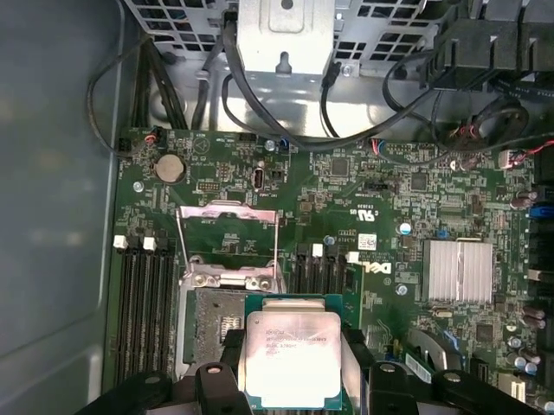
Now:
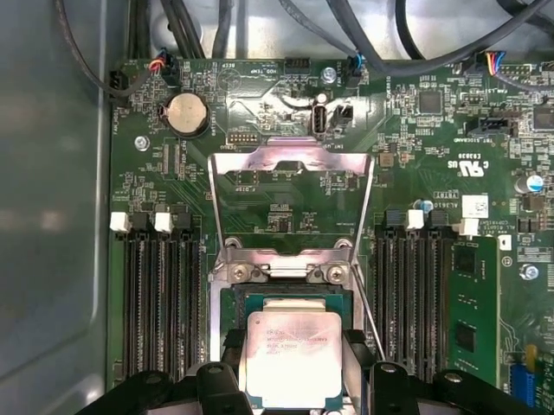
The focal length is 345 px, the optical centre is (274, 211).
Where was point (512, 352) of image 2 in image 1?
[387, 344]
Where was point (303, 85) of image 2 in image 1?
[252, 151]
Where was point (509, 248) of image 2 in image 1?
[389, 272]
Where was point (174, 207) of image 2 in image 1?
[158, 232]
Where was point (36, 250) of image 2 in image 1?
[67, 260]
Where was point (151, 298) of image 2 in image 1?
[138, 294]
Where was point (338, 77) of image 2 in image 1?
[276, 146]
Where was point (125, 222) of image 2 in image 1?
[123, 242]
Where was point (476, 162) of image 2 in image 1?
[369, 211]
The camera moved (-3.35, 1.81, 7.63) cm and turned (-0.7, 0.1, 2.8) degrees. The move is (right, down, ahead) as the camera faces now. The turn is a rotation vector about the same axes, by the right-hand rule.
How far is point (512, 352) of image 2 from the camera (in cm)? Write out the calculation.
Match in image 1: (387, 344)
Lens distortion: small
Corrected for the turn = (387, 344) rotated by (0.7, -0.1, -2.8) degrees = (392, 333)
Disparity in x = 392 - 512 = -120 px
Pixels from centre = 392 - 274 = 118 px
Depth = (focal length × move right - pixels from centre × move ahead) / disparity = (345 × (-3.35) - 118 × 7.63) / (-120) = (-1155.75 - 900.34) / (-120) = -2056.09 / (-120) = 17.1 cm
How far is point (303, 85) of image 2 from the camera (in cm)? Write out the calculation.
Match in image 1: (252, 151)
Lens distortion: small
Corrected for the turn = (252, 151) rotated by (0.7, -0.1, -2.8) degrees = (248, 148)
Disparity in y = 148 - 85 = 63 px
Pixels from centre = 148 - 211 = -63 px
Depth = (focal length × move down - pixels from centre × move ahead) / disparity = (345 × 1.81 - (-63) × 7.63) / 63 = (624.45 - (-480.69)) / 63 = 1105.14 / 63 = 17.5 cm
